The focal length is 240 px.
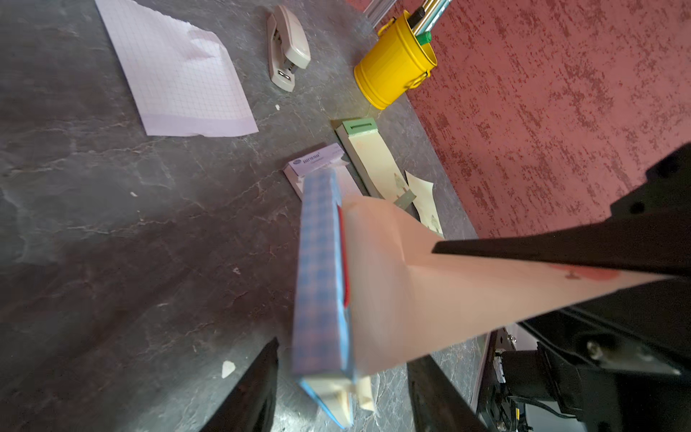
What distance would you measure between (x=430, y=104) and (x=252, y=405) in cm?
72.4

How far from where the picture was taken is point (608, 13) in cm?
44.4

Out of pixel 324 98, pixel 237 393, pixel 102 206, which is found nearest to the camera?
pixel 237 393

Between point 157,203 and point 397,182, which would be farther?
point 397,182

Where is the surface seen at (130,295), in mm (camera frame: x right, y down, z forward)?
(-121, 43, 138)

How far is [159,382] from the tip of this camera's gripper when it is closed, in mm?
114

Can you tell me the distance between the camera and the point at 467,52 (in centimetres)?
58.2

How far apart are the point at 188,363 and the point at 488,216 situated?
2.264 ft

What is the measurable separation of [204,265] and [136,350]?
54mm

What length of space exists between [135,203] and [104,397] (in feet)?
0.33

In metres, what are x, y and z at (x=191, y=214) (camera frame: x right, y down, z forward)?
(-0.109, 0.000, 0.175)

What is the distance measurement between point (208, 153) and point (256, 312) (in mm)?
126

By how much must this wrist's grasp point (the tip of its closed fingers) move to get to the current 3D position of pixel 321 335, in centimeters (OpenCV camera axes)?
(-0.7, -1.5, -1.9)

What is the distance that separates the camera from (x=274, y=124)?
266 mm

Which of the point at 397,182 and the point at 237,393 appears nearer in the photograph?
the point at 237,393

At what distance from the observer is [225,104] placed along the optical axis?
22.6cm

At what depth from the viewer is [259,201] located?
0.710ft

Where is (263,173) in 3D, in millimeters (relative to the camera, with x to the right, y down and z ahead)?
(-75, -36, 231)

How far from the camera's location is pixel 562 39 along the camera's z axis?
0.48m

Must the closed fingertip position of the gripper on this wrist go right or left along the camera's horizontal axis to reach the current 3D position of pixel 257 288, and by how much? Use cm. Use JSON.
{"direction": "left", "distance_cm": 6.6}

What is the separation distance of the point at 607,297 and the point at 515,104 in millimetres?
626

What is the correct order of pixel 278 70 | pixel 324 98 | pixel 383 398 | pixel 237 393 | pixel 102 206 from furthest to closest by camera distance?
pixel 324 98 → pixel 278 70 → pixel 383 398 → pixel 102 206 → pixel 237 393

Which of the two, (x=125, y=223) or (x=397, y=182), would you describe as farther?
(x=397, y=182)

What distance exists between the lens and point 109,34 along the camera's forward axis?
180mm

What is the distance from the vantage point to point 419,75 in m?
0.41

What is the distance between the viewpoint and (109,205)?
146mm

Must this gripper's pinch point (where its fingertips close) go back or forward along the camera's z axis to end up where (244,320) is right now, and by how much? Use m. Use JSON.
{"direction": "forward", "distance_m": 0.079}
